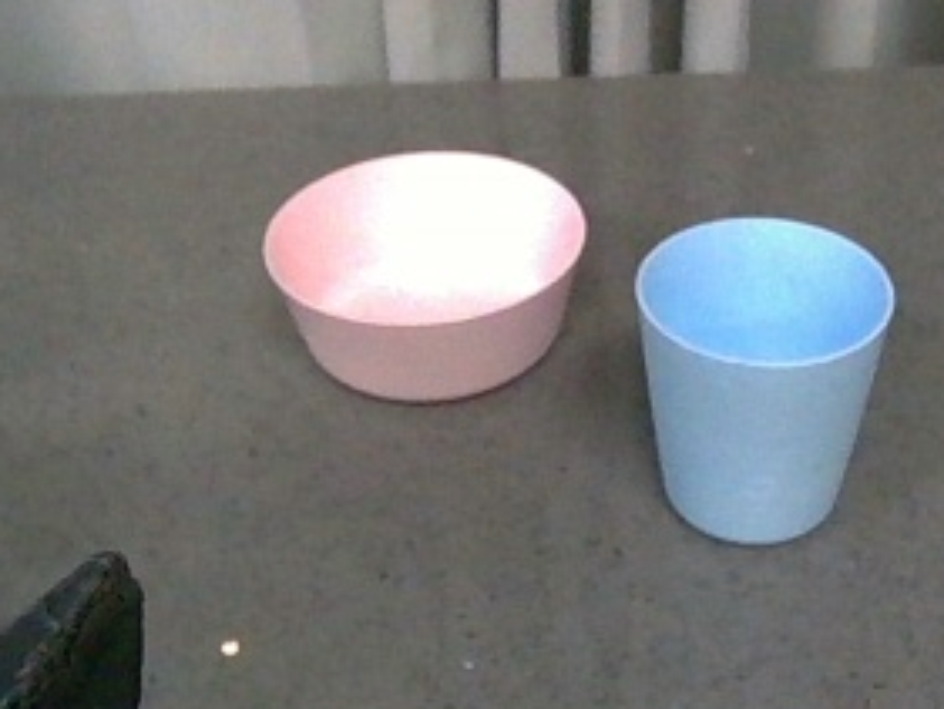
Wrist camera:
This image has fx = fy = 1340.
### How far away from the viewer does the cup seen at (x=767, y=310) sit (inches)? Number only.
17.6

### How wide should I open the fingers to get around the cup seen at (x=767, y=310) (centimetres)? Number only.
6.6

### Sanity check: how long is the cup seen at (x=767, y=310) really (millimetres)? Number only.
104

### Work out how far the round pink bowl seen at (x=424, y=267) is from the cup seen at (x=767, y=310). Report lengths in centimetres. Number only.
17.1

